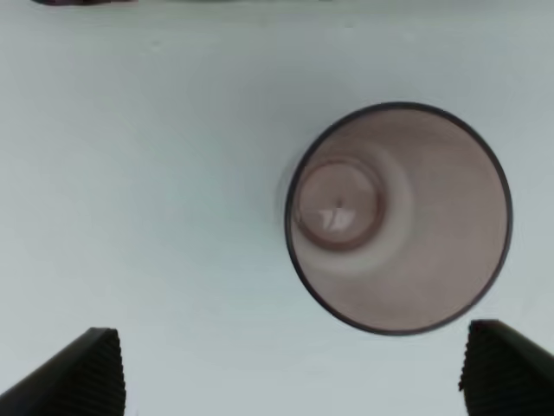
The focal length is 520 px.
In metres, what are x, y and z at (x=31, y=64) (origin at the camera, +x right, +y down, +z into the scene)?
(-0.113, -0.067, 0.241)

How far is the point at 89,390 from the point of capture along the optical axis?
0.101 meters

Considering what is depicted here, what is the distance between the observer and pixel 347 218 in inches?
10.05

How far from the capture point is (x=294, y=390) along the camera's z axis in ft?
0.852

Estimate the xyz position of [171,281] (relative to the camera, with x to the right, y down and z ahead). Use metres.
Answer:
(-0.052, 0.033, 0.252)

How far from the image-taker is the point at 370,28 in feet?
0.815

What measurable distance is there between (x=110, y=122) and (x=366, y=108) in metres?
0.120

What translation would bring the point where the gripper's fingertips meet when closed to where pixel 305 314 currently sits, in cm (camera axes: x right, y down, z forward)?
(0.9, 2.0, 13.4)

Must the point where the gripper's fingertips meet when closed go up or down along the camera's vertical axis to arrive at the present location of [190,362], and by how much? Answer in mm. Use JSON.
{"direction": "down", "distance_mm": 43}

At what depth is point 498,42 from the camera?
25.3cm

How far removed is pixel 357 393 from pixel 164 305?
105mm

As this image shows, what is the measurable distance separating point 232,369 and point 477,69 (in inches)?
7.34

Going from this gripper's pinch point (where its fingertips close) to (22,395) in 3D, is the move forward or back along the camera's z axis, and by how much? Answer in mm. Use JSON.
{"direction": "back", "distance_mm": 35}

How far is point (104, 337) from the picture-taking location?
0.110 meters

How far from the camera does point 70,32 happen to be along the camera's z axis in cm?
24.1

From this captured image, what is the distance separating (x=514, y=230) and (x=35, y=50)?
243mm

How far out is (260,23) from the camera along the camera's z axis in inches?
9.65

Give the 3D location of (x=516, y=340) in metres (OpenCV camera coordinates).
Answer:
(0.047, 0.026, 0.106)

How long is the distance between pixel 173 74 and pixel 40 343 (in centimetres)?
14.1

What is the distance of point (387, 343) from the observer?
261mm

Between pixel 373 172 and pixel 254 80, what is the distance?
0.072 metres

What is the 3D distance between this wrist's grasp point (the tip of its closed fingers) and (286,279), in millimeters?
132
